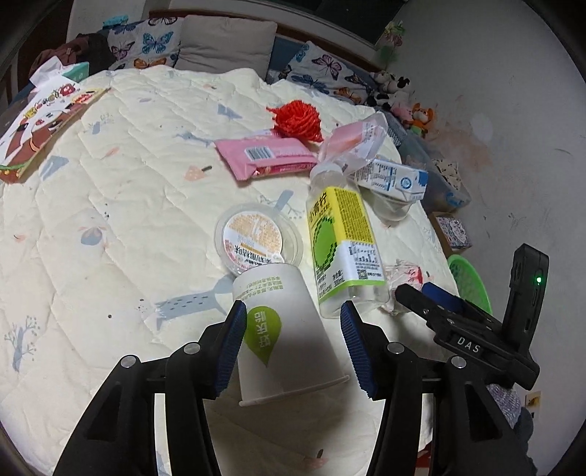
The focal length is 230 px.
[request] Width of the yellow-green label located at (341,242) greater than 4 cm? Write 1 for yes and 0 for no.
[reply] 1
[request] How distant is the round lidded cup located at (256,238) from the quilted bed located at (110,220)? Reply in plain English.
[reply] ~14.1 cm
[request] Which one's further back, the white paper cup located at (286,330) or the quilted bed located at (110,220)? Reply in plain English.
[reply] The quilted bed sits farther back.
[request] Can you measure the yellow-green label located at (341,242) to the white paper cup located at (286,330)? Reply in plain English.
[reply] The distance is about 8.6 cm.
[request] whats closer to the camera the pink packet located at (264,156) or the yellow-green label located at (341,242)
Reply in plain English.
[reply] The yellow-green label is closest.
